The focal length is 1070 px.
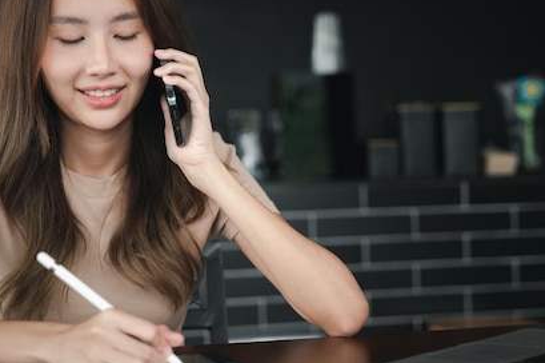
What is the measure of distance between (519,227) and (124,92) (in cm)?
225

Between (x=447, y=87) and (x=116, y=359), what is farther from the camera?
(x=447, y=87)

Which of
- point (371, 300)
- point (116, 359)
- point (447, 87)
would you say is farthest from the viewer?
point (447, 87)

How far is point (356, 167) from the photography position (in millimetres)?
4176

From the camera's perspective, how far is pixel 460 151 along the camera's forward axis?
3.80 m

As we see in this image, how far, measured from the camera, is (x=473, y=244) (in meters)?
3.68

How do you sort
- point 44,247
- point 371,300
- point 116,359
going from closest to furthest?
point 116,359
point 44,247
point 371,300

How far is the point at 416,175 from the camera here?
378cm

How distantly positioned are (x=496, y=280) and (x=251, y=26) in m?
1.41

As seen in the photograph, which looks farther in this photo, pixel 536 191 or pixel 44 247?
pixel 536 191

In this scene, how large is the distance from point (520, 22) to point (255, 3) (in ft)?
3.56

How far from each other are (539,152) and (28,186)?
2537 millimetres

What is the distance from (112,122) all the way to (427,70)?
273cm

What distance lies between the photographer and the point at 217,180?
1702mm

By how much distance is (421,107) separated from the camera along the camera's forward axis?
3.79 m

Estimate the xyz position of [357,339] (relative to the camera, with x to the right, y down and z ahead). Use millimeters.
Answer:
(119, 219, 1492)

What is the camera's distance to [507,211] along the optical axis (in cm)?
369

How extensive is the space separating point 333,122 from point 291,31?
1.54ft

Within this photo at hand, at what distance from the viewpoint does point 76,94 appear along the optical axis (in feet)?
5.74

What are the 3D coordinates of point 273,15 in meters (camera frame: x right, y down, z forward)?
(0.01, -0.66, 4.26)

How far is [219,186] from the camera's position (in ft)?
5.58

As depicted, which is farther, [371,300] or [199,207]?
[371,300]

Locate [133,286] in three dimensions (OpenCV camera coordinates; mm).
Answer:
(-229, 173, 1776)
